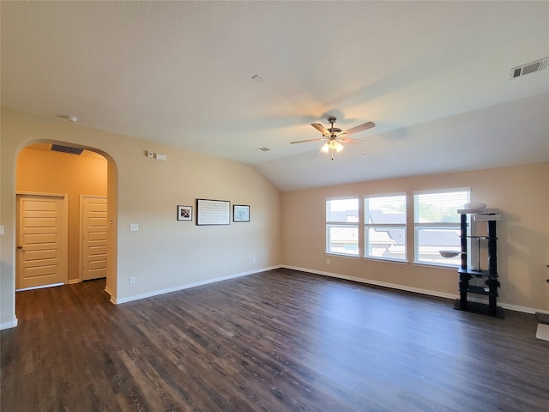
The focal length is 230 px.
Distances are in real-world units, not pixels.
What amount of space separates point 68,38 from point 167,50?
30.5 inches

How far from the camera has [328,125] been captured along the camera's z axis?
11.9ft

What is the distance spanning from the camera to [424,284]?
15.5 feet

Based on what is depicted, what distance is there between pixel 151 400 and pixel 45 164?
18.8ft

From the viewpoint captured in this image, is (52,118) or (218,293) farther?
(218,293)

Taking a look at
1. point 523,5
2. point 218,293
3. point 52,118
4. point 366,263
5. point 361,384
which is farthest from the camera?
point 366,263

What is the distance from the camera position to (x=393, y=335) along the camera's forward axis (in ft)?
9.81

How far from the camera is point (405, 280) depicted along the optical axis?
4.98m

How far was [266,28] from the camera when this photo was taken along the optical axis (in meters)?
1.81

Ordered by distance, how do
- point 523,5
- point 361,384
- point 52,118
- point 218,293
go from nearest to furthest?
point 523,5
point 361,384
point 52,118
point 218,293

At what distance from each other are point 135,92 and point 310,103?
210 cm

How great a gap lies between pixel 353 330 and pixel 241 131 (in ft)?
11.4

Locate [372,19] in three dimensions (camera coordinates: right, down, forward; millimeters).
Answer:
(727, -1382, 1721)

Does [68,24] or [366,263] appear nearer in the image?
[68,24]

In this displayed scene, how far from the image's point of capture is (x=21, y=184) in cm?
484

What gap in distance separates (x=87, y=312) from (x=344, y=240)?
5.41m

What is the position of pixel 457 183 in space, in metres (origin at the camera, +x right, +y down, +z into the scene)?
(3.53, -0.44, 4.48)

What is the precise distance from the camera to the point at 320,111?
3154mm

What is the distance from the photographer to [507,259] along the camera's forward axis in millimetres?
3959

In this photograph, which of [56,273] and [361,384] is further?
[56,273]

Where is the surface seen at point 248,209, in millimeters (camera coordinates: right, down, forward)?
(-713, 105, 6332)

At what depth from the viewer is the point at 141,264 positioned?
4.34 m

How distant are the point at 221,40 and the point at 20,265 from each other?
20.2 feet
